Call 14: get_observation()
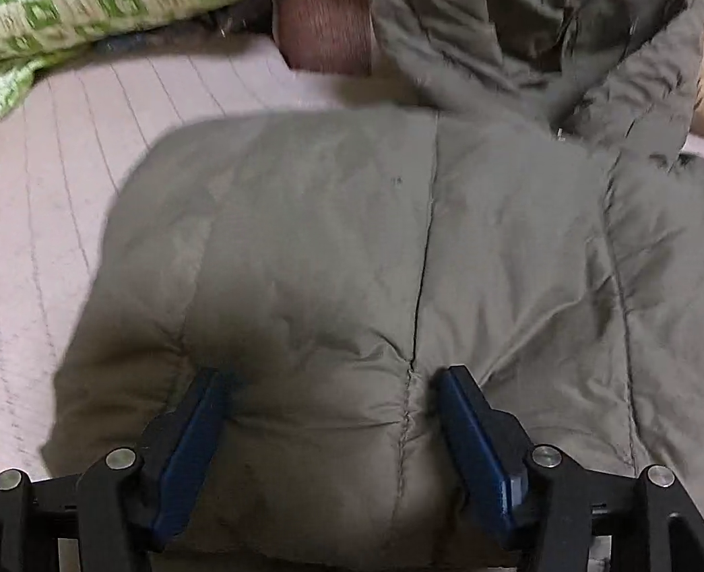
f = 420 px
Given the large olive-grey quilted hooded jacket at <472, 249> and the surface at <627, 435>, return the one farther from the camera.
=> the large olive-grey quilted hooded jacket at <472, 249>
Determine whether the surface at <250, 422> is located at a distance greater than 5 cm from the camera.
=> yes
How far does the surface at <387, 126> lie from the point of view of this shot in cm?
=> 16.2 cm
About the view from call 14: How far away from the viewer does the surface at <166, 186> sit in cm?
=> 14.9 cm
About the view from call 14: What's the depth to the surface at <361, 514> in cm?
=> 8.7 cm
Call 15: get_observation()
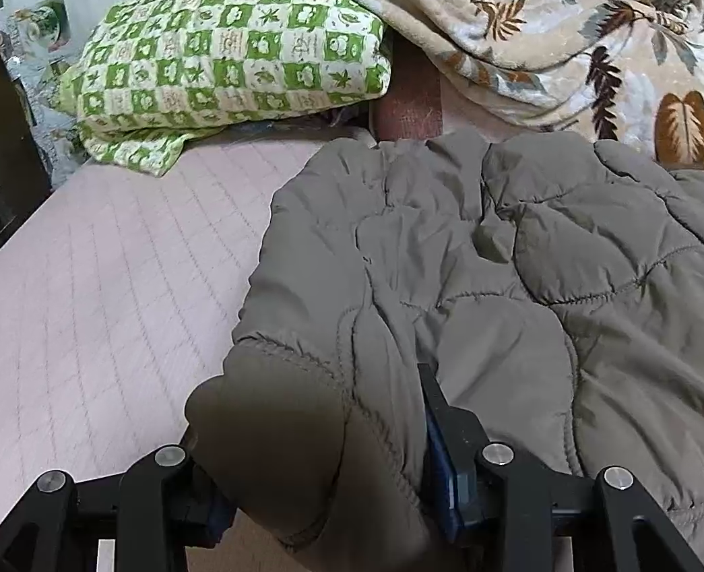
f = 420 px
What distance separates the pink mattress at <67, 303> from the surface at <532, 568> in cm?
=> 44.0 cm
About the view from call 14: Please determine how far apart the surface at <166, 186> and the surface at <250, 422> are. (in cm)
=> 10.0 cm
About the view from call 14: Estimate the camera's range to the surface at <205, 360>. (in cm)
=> 11.2 cm
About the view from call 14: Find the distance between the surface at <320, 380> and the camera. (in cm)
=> 10.5 cm
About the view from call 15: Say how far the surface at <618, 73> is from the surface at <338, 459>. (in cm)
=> 60.9 cm
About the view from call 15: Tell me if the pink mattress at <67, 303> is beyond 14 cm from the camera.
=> yes
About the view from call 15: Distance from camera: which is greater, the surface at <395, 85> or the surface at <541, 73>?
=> the surface at <395, 85>
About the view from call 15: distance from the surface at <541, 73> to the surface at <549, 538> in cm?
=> 55.4 cm
